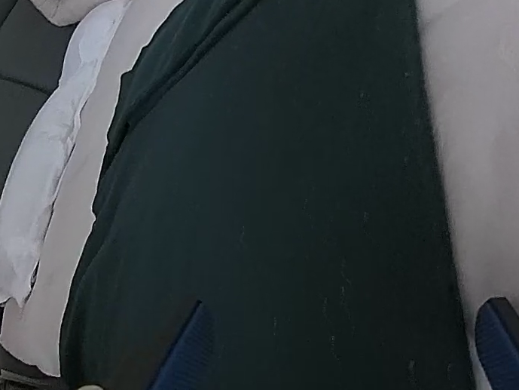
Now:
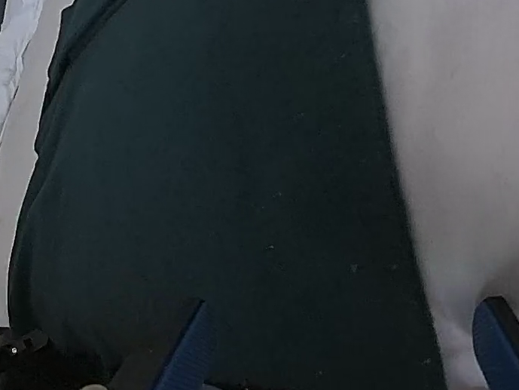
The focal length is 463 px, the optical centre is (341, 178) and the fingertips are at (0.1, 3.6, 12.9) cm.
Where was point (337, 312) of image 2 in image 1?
out of view
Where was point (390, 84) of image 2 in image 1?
[451, 189]
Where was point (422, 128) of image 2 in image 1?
[481, 235]
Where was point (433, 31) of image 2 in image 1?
[491, 135]
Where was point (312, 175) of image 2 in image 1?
[376, 272]
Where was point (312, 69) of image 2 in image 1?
[375, 165]
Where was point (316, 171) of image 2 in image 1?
[380, 268]
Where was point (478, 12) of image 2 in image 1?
out of view
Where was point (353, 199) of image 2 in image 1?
[416, 298]
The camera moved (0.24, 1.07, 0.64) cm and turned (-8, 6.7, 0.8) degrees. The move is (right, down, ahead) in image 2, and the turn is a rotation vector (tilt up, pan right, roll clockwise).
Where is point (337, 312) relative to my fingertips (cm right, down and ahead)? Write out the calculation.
In image 1: out of view, so can't triangulate
Depth ≈ 14.1 cm
Right of the camera = (x - centre x) · depth / focal length = (337 - 341) · 14.1 / 463 = -0.1 cm
Down from the camera = (y - centre y) · depth / focal length = (312 - 178) · 14.1 / 463 = 4.1 cm
Offset = (right, down, depth) - fingertips = (-0.1, 4.1, 14.1) - (0.1, 3.6, 12.9) = (-0.2, 0.5, 1.2) cm
Would closing now pinch that exact spot? maybe
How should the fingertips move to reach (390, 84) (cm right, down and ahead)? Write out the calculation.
In image 1: (451, 189)
Lens distortion: small
Corrected for the turn = (451, 189) rotated by (8, -6.7, -0.8) degrees = (395, 123)
Disparity in y = 123 - 84 = 39 px
Pixels from centre = 123 - 178 = -55 px
Depth = (focal length · move down - pixels from centre · move ahead) / disparity = (463 · 1.07 - (-55) · 0.64) / 39 = (495.41 - (-35.2)) / 39 = 530.61 / 39 = 13.6 cm
Right of the camera = (x - centre x) · depth / focal length = (390 - 341) · 13.6 / 463 = 1.4 cm
Down from the camera = (y - centre y) · depth / focal length = (84 - 178) · 13.6 / 463 = -2.8 cm
Offset = (right, down, depth) - fingertips = (1.4, -2.8, 13.6) - (0.1, 3.6, 12.9) = (1.3, -6.4, 0.7) cm
Would closing now pinch that exact spot? no
